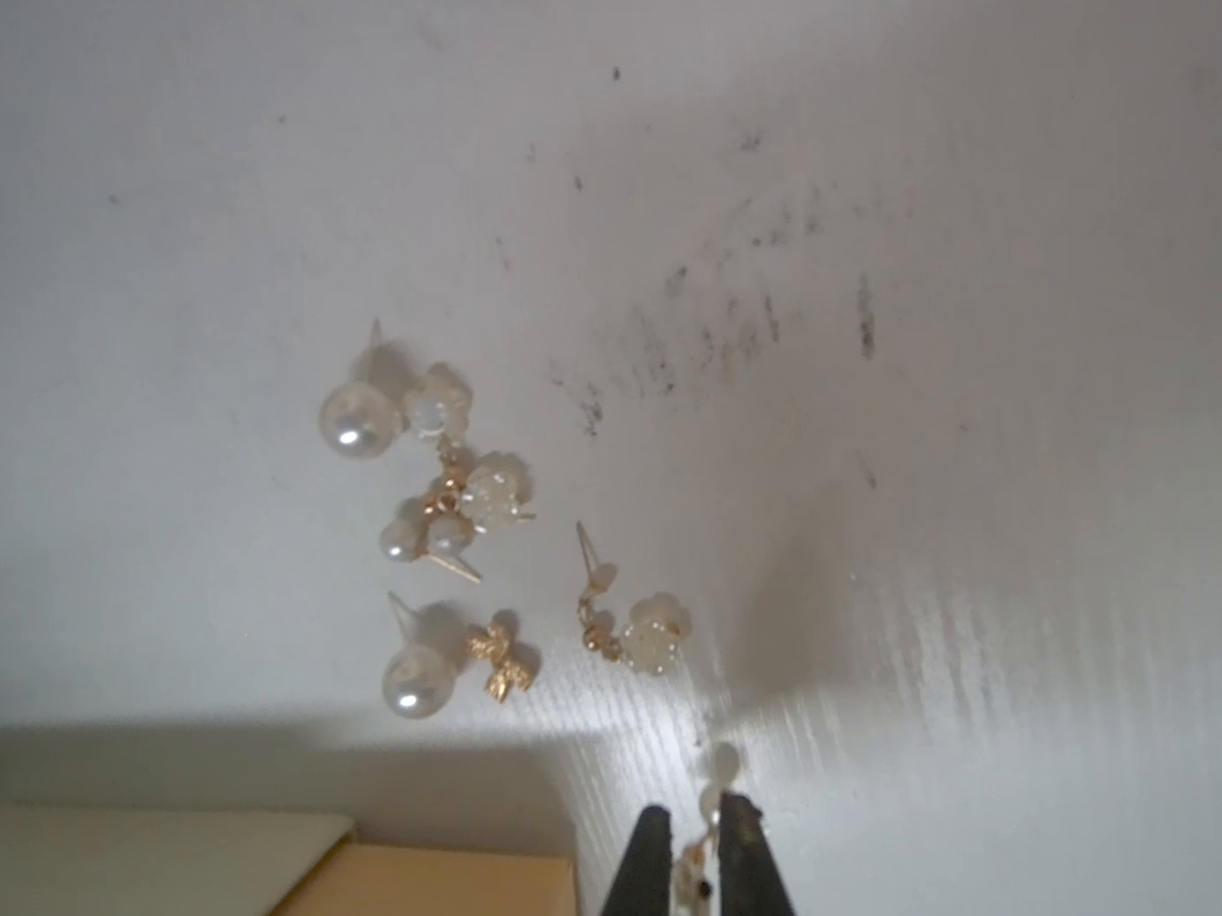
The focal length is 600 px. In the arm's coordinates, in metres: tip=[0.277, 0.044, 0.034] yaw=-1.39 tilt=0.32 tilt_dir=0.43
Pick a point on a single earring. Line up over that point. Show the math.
Single earring: pixel (695, 879)
Going straight down, the gripper lands at: (688, 753)
Gap right in the image ~ 0.001 m
Gap up in the image ~ -0.026 m
Image right, in the arm's axes = (cos(yaw), sin(yaw)) = (cos(-1.39), sin(-1.39)) = (0.180, -0.984)
Image up, in the arm's axes = (-sin(yaw), cos(yaw)) = (0.984, 0.180)
Move = gap right * image right + gap up * image up = 0.001 * (0.180, -0.984) + (-0.026) * (0.984, 0.180) = (-0.025, -0.006) m
Target = tip + move = (0.277, 0.044) + (-0.025, -0.006) = (0.252, 0.038) m
Length of the move = sqrt((-0.025)**2 + (-0.006)**2) = 0.026 m
Lined up already (within 0.02 m)? 0.026 >= 0.02, so no
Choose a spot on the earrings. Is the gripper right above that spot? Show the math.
Earrings: pixel (457, 524)
Going straight down, the gripper lands at: (688, 753)
Gap right in the image ~ -0.045 m
Gap up in the image ~ 0.044 m
Image right, in the arm's axes = (cos(yaw), sin(yaw)) = (cos(-1.39), sin(-1.39)) = (0.180, -0.984)
Image up, in the arm's axes = (-sin(yaw), cos(yaw)) = (0.984, 0.180)
Move = gap right * image right + gap up * image up = -0.045 * (0.180, -0.984) + 0.044 * (0.984, 0.180) = (0.035, 0.052) m
Target = tip + move = (0.277, 0.044) + (0.035, 0.052) = (0.312, 0.096) m
Length of the move = sqrt(0.035**2 + 0.052**2) = 0.063 m
Lined up (within 0.02 m)? 0.063 >= 0.02, so no
